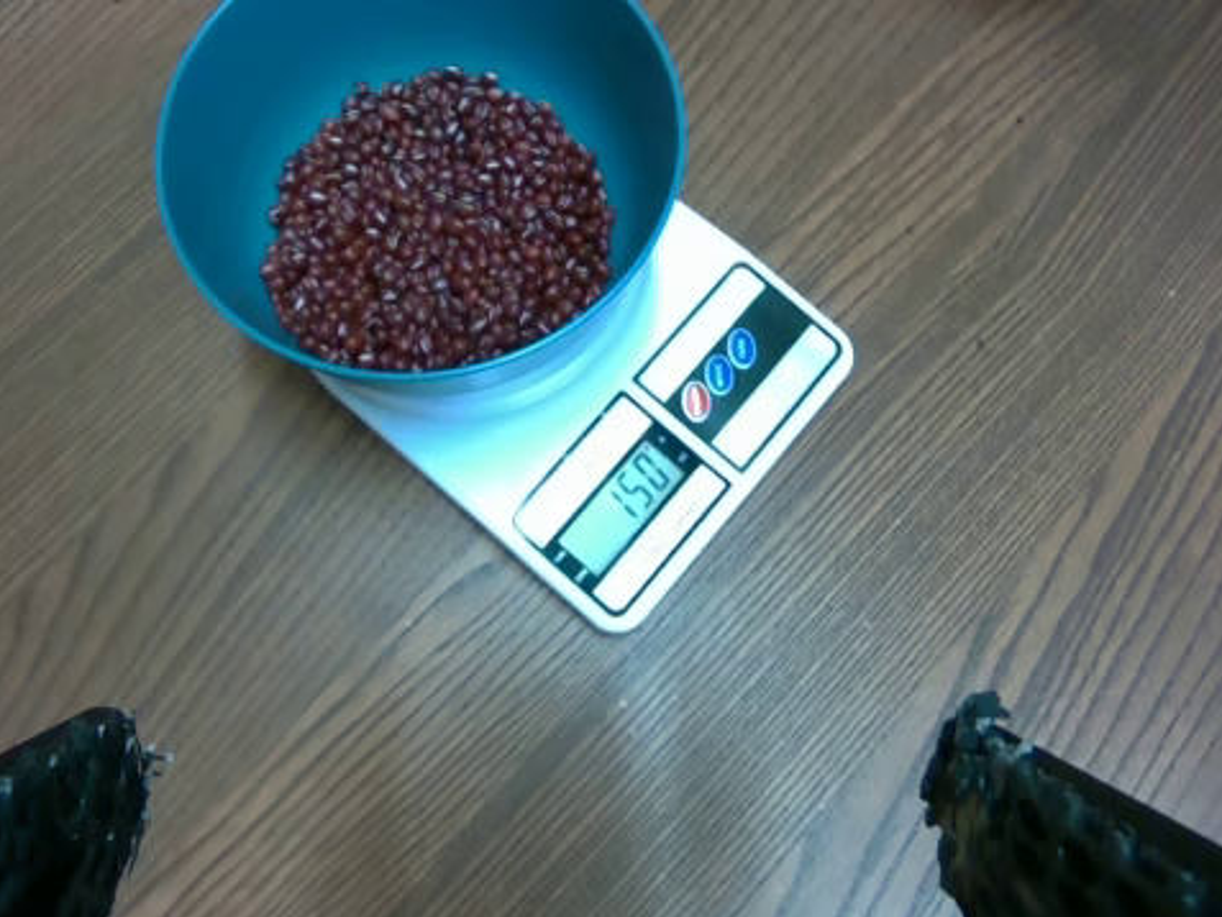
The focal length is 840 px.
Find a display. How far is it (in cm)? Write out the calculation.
Pixel: (644, 482)
Edges: (578, 559), (664, 456)
Span in the image = √((664 − 578)² + (559 − 456)²) = 134 px
True span ≈ 5.1 cm
Distance from the camera = focal length × true span ÷ span in the image = 840 × 5.1 ÷ 134 = 32.0 cm
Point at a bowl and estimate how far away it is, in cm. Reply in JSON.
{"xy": [275, 62], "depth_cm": 29.6}
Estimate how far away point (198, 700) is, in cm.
31.7
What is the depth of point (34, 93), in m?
0.391
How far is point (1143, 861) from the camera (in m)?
0.065
